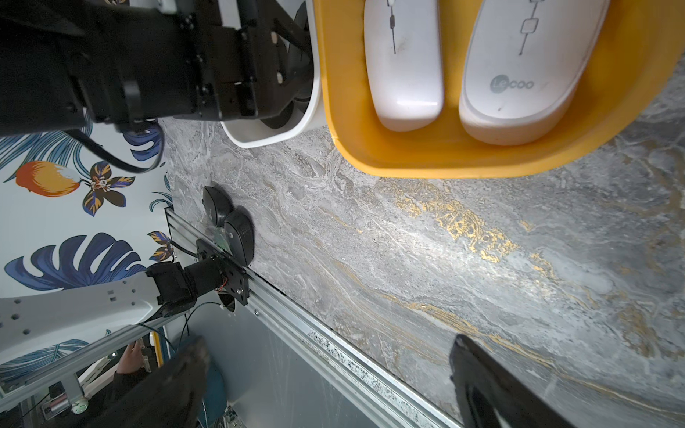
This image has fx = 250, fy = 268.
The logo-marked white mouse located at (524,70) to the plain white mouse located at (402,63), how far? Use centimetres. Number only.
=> 7.2
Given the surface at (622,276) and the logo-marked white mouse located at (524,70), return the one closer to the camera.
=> logo-marked white mouse located at (524,70)
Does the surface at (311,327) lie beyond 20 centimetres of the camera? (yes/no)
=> Yes
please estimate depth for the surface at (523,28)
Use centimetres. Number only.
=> 13.1
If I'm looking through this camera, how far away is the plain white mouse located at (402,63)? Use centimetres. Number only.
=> 17.3
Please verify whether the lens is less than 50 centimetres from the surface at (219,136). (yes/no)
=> Yes
